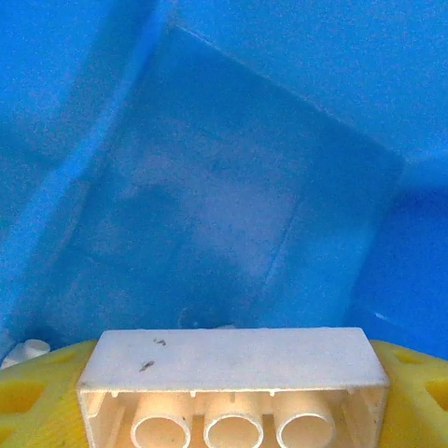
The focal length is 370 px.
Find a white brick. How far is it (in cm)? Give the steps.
Location: (232, 371)
Endpoints: (77, 387), (387, 387)
Size in pixels = 387 - 77 = 310 px
Physical size ≈ 6.3 cm
Distance from the camera = focal length × physical size / size in pixels = 370 × 6.3 / 310 = 7.5 cm
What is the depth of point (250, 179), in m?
0.16
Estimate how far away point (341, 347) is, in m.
0.08
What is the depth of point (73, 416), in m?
0.07
